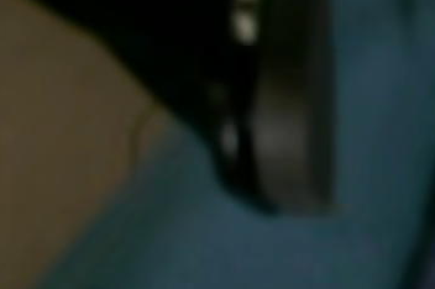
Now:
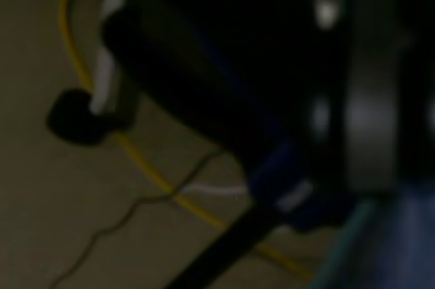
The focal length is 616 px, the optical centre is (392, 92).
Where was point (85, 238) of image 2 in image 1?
hidden
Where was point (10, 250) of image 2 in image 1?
[114, 89]
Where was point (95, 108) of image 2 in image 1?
out of view
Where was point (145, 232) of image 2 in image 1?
hidden
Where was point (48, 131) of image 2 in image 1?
out of view
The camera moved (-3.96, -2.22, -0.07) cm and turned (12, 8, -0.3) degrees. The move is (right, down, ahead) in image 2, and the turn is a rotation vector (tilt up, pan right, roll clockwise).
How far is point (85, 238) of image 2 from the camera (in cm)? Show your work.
Same point in image 1: hidden, so can't triangulate
Depth by eye ≈ 89.5 cm
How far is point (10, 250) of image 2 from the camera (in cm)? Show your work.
Same point in image 1: (114, 89)
Lens distortion: too large to triangulate
Depth by eye ≈ 83.4 cm
